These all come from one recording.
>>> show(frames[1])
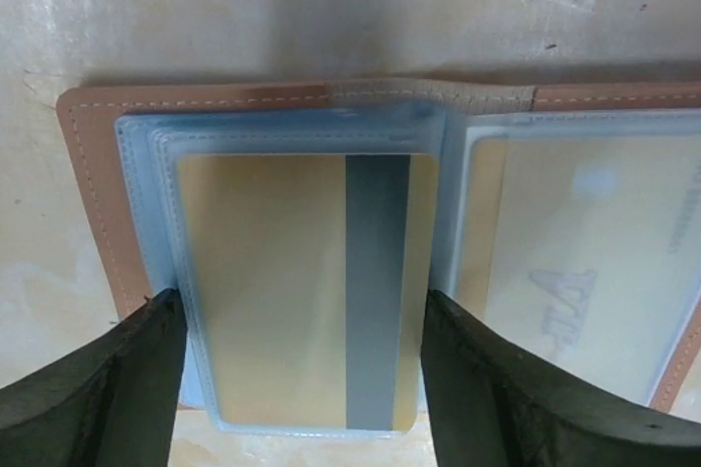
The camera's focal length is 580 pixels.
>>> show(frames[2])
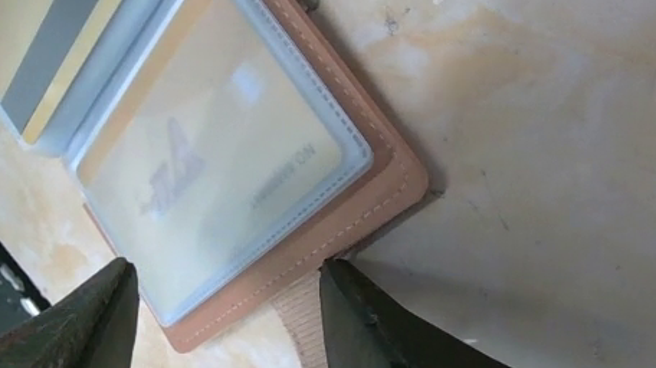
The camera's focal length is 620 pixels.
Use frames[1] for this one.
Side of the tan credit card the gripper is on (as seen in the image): left
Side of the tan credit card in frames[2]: left.
